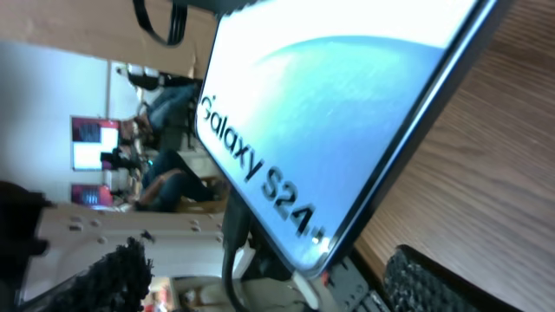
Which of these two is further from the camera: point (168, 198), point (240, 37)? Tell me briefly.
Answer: It would be point (168, 198).
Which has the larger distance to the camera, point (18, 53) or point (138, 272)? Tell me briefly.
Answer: Point (18, 53) is the farther one.
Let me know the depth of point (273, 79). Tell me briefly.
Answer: That's 0.073 metres.
